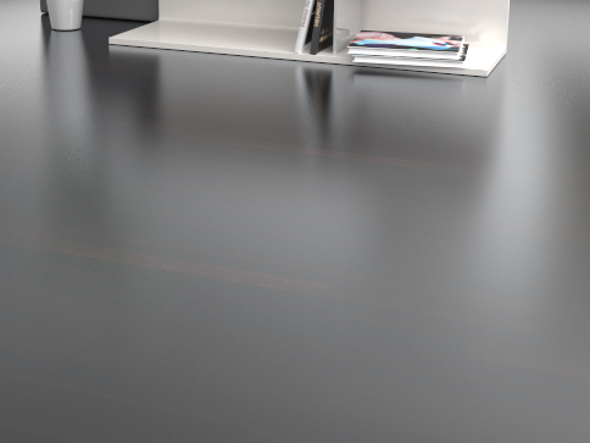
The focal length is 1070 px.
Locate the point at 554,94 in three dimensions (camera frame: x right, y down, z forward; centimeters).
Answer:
(56, -27, 228)

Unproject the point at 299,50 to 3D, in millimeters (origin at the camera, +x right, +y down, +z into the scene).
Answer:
(10, -411, 2563)

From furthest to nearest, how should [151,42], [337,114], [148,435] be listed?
[151,42]
[337,114]
[148,435]

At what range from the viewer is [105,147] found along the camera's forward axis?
188cm

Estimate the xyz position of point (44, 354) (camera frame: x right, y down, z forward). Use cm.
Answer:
(-26, 14, 117)

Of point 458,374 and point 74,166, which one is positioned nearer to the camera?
point 458,374

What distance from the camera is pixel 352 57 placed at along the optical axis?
2.53 m

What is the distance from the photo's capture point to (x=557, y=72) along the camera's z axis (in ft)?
8.15

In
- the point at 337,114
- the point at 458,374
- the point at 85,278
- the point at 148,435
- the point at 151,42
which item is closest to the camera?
the point at 148,435

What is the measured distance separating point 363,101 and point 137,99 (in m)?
0.46

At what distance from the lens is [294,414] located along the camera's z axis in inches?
41.5

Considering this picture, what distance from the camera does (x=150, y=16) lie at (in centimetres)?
302

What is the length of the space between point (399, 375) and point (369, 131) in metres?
0.93

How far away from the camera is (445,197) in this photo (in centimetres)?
165

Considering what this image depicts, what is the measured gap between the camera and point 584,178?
5.69ft

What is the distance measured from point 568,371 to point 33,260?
687 mm

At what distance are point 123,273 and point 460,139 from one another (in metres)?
0.80

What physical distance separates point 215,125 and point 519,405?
1.08 meters

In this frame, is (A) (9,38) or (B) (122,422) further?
(A) (9,38)

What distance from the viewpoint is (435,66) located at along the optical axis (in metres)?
2.45

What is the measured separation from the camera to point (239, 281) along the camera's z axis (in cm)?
135

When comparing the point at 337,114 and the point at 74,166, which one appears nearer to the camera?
the point at 74,166

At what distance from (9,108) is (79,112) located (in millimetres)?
145
